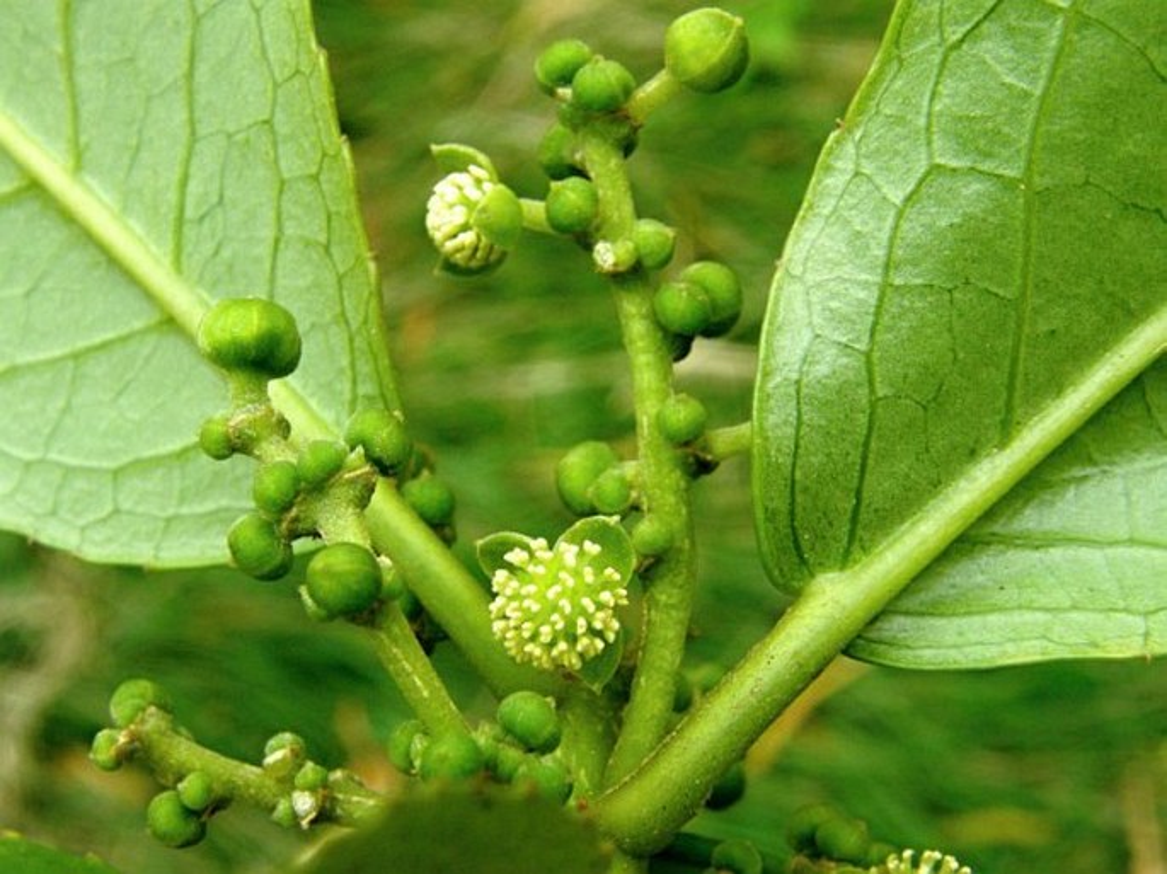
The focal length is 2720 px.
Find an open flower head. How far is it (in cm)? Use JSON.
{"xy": [559, 593], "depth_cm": 11.4}
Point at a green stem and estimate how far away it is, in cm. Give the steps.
Pixel: (649, 479)
Edges: (619, 147), (655, 745)
Size in pixels = sqrt((655 - 619)^2 + (745 - 147)^2) = 599 px
Real size: about 2.6 cm
Depth = focal length * real size / size in pixels = 2720 * 2.6 / 599 = 11.8 cm
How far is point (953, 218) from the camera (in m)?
0.123
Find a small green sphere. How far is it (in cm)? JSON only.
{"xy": [251, 336], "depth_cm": 11.2}
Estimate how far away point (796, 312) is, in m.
0.124
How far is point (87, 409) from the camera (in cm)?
14.0
